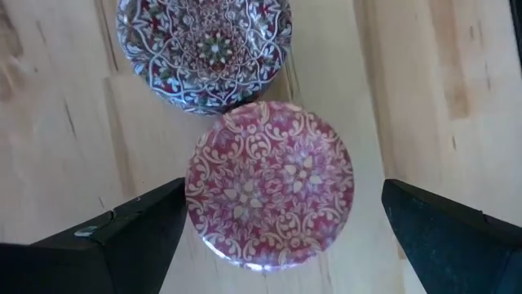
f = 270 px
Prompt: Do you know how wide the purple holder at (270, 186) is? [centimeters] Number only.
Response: 6.0

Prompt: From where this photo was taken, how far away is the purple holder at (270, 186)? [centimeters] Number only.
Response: 9.3

